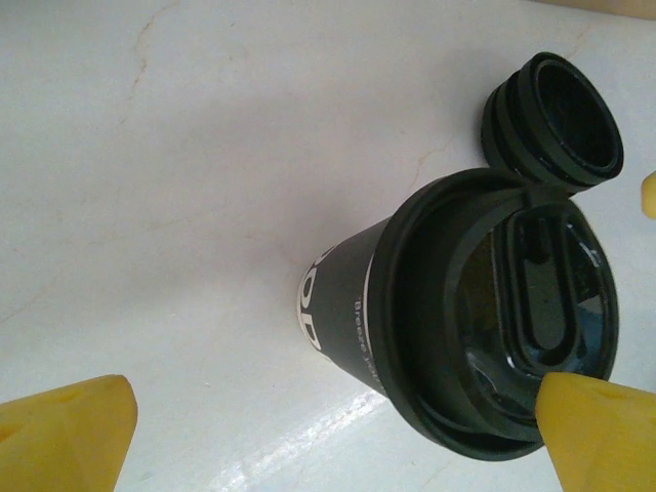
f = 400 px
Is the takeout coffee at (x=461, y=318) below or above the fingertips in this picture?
Above.
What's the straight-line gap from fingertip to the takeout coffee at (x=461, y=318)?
~0.038 metres.
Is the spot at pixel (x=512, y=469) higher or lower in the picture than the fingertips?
Lower.
